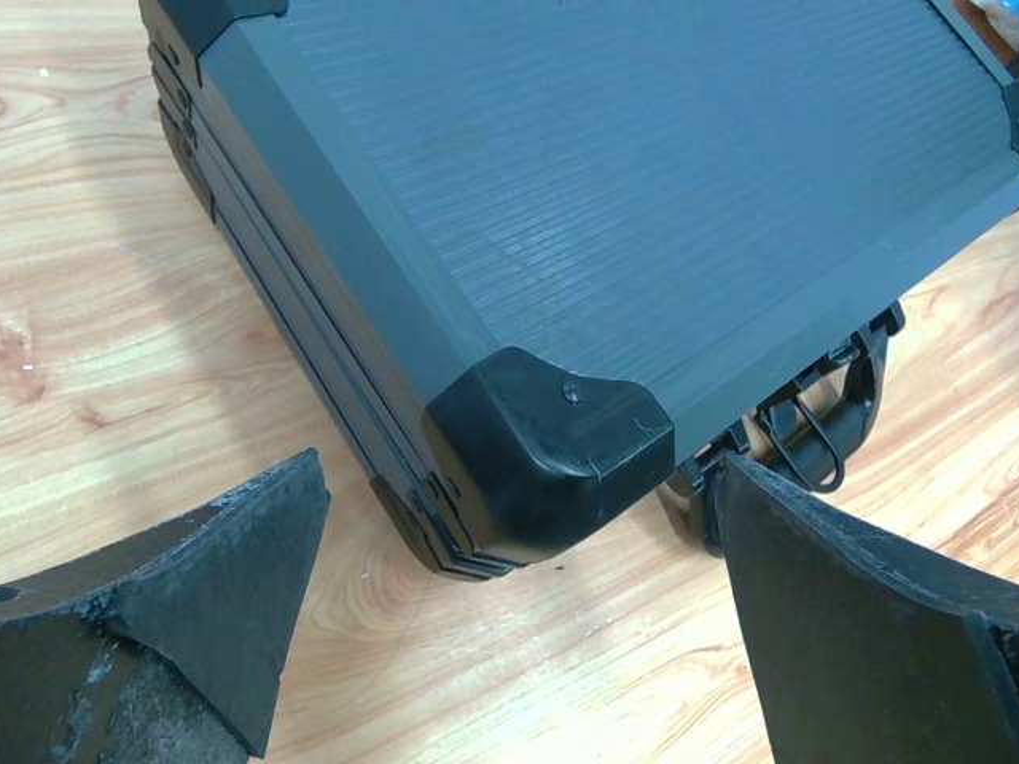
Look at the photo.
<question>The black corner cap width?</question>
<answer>2.1 inches</answer>
